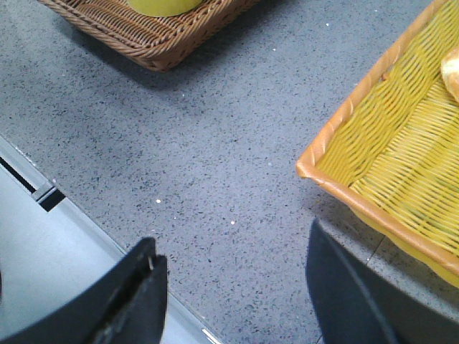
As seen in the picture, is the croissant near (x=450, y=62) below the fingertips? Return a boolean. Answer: False.
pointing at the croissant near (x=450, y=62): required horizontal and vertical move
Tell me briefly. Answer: About 218 mm right and 41 mm up.
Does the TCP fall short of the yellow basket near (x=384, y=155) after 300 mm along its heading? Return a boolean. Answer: false
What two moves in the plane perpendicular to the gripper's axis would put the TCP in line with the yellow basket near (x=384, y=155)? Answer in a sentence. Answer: It's 143 mm right and 39 mm down in the gripper's frame.
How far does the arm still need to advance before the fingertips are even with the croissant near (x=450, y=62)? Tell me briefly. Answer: Still 274 mm.
